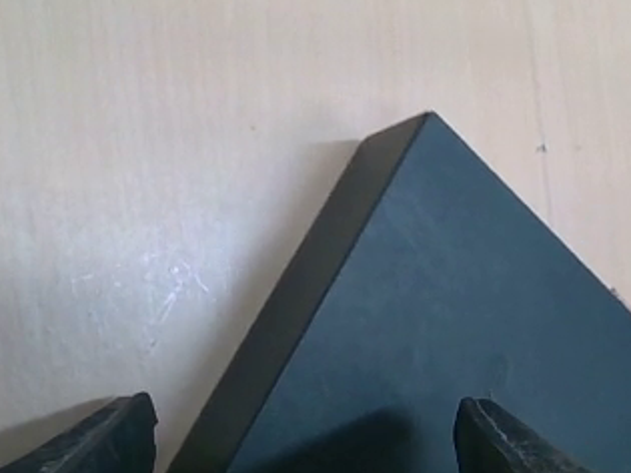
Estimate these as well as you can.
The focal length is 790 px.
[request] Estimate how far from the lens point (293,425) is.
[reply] 14.0 centimeters.
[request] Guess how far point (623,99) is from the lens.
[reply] 23.7 centimeters.
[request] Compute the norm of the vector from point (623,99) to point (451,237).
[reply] 10.6 centimeters.
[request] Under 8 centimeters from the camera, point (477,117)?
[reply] No.
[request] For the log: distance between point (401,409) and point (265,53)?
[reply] 8.2 centimeters.
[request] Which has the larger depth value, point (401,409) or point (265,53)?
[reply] Point (265,53).
